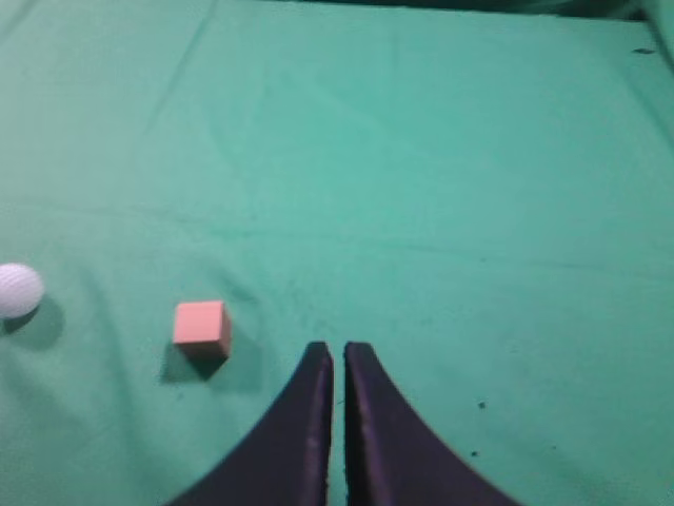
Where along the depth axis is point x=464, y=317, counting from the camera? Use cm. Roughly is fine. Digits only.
35

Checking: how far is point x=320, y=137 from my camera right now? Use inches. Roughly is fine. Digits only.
17

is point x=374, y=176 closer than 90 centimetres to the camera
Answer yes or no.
yes

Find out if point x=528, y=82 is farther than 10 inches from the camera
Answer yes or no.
yes

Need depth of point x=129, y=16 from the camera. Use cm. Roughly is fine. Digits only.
51

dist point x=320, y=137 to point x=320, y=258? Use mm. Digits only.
112

